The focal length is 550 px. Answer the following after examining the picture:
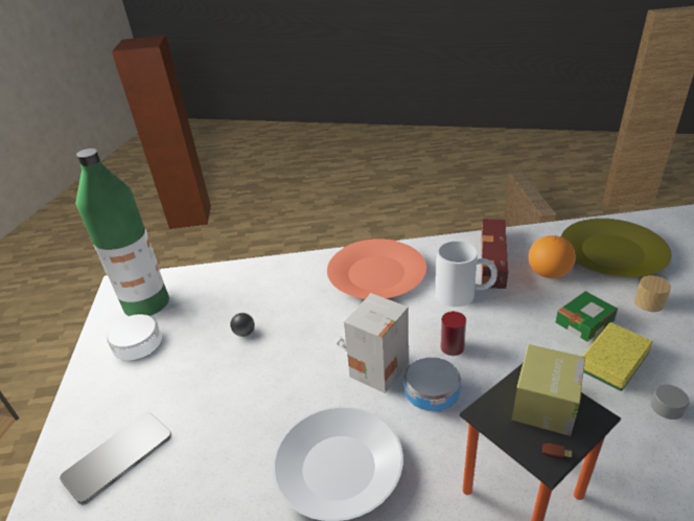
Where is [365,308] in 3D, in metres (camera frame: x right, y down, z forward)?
(0.028, 0.072, 0.819)

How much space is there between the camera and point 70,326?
2.361 meters

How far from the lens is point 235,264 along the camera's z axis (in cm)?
114.8

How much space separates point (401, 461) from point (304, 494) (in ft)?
0.436

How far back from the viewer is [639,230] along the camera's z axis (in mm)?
1112

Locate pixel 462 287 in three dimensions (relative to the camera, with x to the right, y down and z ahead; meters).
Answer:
(0.205, 0.048, 0.960)

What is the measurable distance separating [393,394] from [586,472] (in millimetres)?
295

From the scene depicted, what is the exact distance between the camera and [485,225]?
112.6 cm

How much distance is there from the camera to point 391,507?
2.253 feet

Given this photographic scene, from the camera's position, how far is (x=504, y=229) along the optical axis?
1.108m

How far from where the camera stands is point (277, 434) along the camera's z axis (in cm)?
79.3

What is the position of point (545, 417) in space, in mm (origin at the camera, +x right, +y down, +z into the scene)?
(210, 167, 569)

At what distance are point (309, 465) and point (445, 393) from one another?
0.710 feet

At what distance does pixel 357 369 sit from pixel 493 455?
235 millimetres

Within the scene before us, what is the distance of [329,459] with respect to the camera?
0.747m

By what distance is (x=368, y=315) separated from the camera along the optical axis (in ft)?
2.642
